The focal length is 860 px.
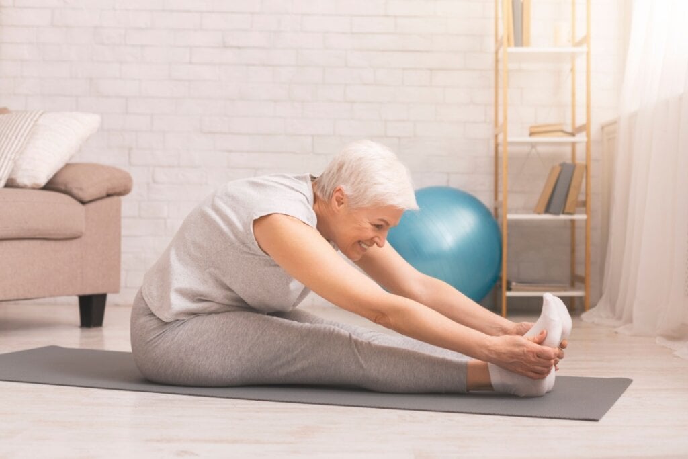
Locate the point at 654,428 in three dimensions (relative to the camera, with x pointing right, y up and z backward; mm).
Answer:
(593, -380, -1645)

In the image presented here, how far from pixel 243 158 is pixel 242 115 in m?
0.22

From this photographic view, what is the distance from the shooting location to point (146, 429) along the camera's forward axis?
5.22 ft

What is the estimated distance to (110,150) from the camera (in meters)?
4.25

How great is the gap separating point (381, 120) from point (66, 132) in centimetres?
154

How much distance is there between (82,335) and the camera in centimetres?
315

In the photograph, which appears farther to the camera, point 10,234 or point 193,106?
point 193,106

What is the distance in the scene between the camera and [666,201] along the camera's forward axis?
121 inches

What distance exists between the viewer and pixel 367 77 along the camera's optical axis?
167 inches

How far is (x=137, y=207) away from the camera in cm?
425

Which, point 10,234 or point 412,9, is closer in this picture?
point 10,234

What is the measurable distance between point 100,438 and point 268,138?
2.85 meters

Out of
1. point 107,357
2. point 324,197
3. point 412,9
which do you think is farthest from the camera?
point 412,9

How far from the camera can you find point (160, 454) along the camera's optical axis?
55.1 inches

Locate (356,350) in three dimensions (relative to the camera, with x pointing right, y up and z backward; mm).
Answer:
(28, -269, -1912)

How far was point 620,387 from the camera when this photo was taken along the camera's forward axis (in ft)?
6.86

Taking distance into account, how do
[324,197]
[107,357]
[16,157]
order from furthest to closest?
[16,157] > [107,357] > [324,197]

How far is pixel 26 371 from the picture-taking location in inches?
87.8

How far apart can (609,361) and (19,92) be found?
3.12 meters

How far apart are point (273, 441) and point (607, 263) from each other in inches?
106

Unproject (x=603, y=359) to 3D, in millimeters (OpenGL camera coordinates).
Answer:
(794, -398, -2637)

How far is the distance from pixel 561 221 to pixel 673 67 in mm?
1281
